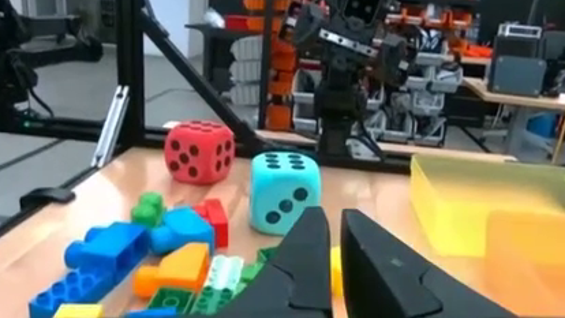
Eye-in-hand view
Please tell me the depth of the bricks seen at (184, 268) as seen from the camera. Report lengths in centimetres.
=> About 40.1 centimetres
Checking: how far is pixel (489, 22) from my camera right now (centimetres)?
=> About 418.6 centimetres
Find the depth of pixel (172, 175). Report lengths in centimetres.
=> About 66.6 centimetres
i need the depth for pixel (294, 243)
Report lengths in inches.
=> About 3.3 inches
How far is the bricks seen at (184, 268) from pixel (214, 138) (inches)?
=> About 10.5 inches
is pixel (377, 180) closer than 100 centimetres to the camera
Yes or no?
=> Yes
